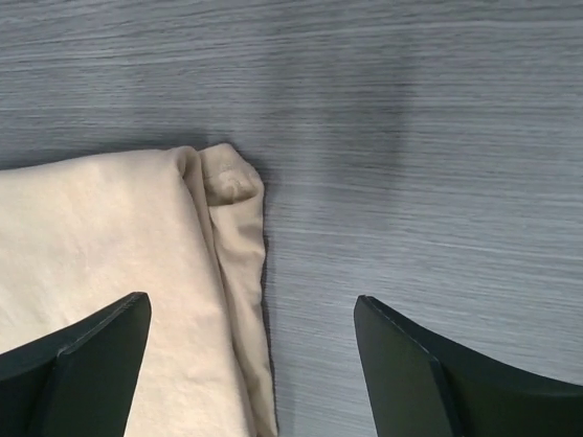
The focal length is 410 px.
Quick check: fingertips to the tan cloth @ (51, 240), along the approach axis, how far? About 8.9 centimetres
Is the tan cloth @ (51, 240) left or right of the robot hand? Left
